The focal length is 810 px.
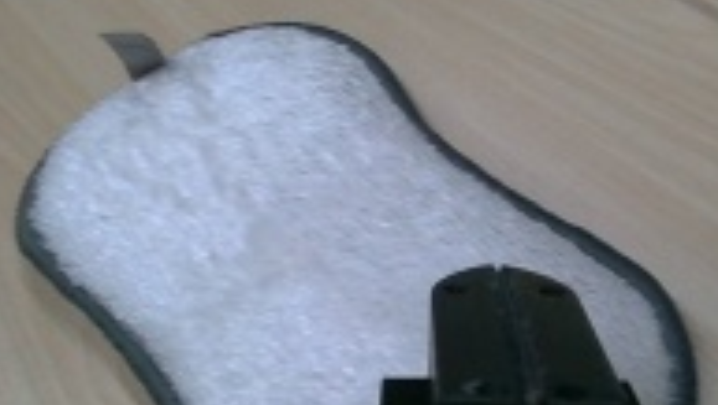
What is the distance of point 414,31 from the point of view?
9.11 inches

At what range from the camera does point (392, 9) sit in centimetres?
23.9

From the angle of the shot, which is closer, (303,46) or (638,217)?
(638,217)

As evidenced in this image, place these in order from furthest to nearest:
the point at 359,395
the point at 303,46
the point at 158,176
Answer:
the point at 303,46 > the point at 158,176 > the point at 359,395

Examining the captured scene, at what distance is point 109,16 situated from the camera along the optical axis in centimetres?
26.4

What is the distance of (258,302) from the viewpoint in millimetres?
173

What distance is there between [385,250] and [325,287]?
0.015 metres

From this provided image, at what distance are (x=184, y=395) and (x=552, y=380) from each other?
0.105 metres

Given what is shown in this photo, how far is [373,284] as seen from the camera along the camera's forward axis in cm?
16.9

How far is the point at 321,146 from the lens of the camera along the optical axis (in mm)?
195

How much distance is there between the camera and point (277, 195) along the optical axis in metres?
0.188

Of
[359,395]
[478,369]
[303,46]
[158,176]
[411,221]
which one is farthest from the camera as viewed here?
[303,46]

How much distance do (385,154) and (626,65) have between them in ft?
0.228

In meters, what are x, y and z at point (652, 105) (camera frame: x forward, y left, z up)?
(0.199, -0.073, 0.024)

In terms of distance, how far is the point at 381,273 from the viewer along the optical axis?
0.171 metres

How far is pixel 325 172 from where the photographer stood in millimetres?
190

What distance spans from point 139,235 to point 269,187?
32 mm

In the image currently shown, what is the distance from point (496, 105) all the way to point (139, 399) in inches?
4.42

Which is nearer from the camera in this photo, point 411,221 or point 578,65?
point 411,221

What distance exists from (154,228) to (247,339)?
0.129 ft

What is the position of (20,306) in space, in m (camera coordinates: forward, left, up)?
(0.203, 0.083, -0.026)

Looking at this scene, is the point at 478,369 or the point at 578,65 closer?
the point at 478,369

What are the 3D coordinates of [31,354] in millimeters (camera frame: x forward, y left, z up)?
(194, 77, -36)
